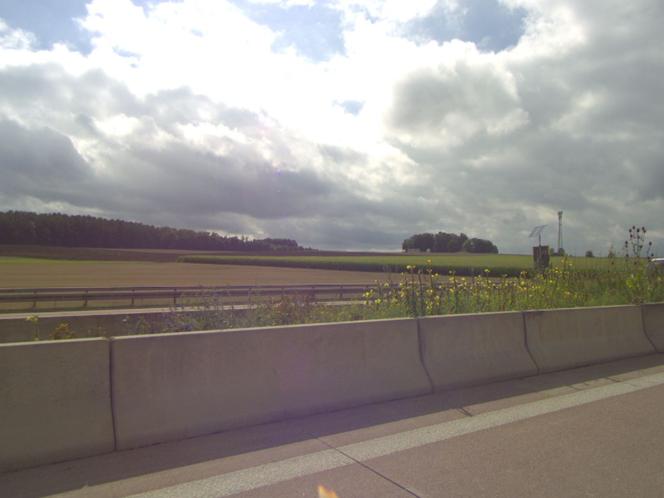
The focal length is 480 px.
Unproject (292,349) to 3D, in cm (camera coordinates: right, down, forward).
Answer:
(-40, 97, 480)

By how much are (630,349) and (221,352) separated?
7.39 metres

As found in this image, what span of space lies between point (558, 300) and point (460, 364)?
9.94 ft

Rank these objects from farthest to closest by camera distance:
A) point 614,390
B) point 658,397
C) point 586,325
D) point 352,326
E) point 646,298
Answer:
point 646,298
point 586,325
point 614,390
point 658,397
point 352,326

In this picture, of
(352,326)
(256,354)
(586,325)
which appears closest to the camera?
(256,354)

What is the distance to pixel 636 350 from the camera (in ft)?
28.2

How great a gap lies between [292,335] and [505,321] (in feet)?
11.3

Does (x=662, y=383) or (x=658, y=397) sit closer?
(x=658, y=397)

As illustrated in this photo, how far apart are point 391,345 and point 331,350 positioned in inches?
33.9

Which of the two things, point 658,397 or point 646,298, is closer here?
point 658,397

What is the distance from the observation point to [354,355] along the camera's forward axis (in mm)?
5232

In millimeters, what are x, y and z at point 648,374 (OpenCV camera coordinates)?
(4206, 1616, 6787)

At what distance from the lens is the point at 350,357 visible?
521cm

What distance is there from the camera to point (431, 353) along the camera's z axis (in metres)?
5.96

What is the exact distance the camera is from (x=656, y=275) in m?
10.6

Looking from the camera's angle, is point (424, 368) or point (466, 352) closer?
point (424, 368)

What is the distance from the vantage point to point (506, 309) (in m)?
6.89

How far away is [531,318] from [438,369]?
2.18m

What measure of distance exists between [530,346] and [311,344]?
12.1 feet

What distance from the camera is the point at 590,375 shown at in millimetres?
6565

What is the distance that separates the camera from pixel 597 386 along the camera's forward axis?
6.05m

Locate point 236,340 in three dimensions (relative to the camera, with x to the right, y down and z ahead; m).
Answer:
(-0.90, 0.82, 4.46)

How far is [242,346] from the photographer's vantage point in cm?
447
